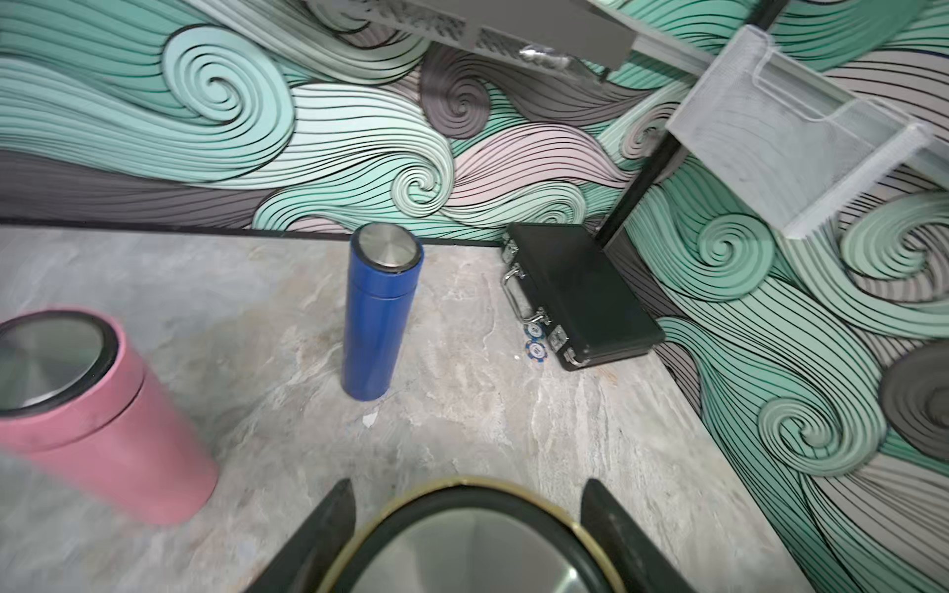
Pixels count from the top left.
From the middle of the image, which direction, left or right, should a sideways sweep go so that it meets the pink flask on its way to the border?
Left.
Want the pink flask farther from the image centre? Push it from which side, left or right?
Right.
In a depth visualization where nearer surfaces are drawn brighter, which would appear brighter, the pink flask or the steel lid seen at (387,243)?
The pink flask.
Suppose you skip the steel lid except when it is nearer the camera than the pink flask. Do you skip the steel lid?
Yes.
